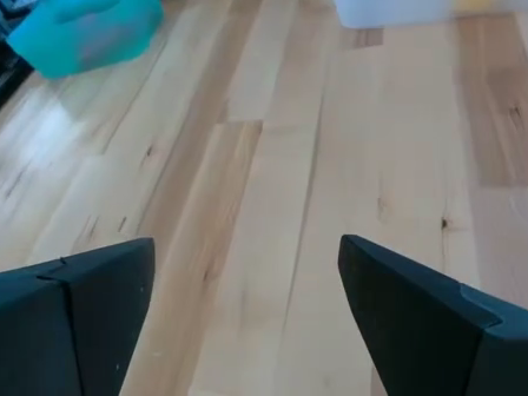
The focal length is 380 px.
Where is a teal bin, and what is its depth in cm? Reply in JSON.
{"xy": [90, 28], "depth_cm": 46.2}
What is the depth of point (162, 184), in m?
0.310
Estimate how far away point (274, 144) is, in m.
0.292
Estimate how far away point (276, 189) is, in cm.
26.4
